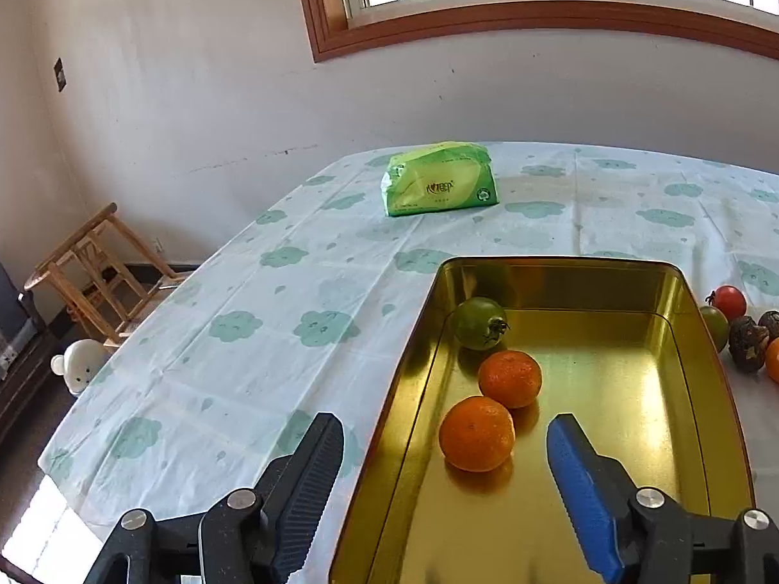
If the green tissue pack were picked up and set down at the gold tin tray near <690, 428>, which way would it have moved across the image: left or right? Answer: Right.
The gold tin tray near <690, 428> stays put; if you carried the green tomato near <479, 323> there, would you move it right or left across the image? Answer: Right.
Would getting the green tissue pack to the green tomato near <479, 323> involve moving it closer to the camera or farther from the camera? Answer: Closer.
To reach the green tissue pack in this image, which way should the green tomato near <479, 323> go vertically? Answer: Up.
